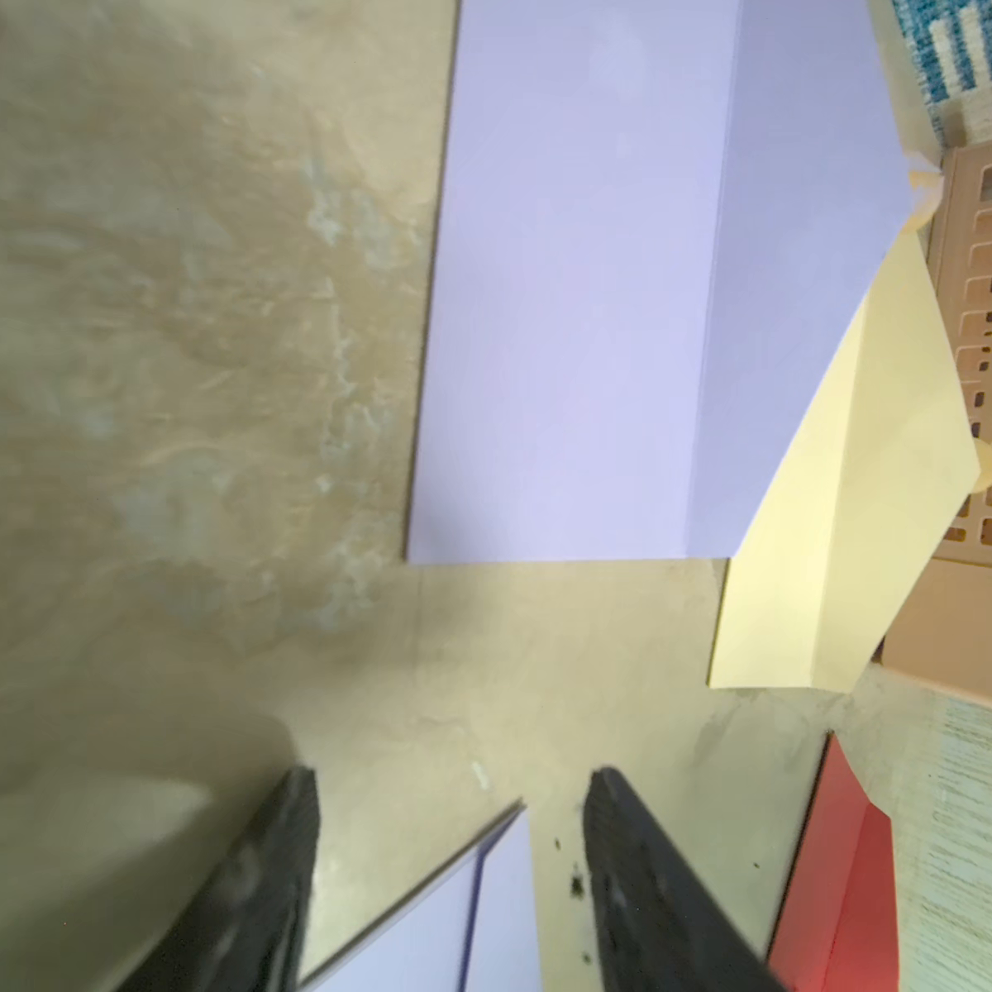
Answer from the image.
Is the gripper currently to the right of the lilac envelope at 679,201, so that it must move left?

No

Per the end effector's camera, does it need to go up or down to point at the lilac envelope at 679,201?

Up

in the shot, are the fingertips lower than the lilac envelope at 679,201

Yes

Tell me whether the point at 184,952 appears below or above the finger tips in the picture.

Below

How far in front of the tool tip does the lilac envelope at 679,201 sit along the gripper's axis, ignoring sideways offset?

0.111 metres

